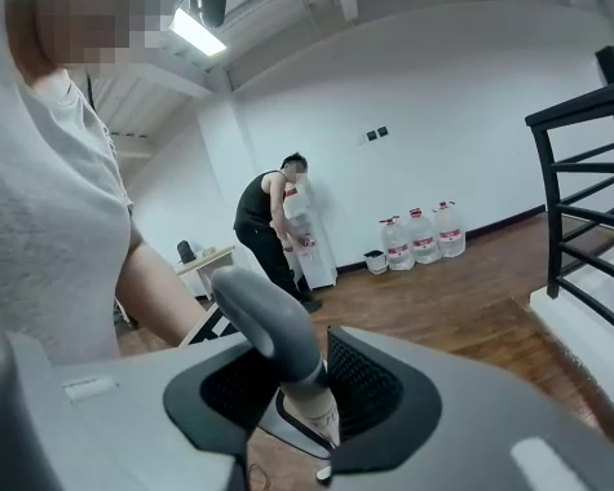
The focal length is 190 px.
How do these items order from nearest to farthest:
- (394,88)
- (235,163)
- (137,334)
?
1. (394,88)
2. (235,163)
3. (137,334)

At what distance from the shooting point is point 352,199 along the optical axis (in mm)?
2078

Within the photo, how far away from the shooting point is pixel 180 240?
9.826ft

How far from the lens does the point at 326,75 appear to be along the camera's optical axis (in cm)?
173.0

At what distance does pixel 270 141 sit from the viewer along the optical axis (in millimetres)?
2124

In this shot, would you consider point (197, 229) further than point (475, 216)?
Yes

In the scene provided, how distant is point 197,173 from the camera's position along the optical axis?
2.53 m

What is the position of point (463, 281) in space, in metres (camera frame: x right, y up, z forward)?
(1.210, -0.295, 1.288)

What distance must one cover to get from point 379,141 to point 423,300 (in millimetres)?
1586

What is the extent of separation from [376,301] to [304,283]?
3.371 ft

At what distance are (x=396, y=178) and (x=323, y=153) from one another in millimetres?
833

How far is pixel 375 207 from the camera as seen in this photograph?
2.03 meters

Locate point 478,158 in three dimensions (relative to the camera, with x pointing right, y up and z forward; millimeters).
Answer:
(1823, 884, 1556)

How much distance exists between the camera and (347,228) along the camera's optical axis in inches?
86.11

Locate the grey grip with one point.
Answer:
[265,310]

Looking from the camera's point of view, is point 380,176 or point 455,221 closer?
point 455,221

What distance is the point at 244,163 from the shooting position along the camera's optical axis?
2.09m

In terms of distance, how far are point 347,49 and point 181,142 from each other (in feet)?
8.56
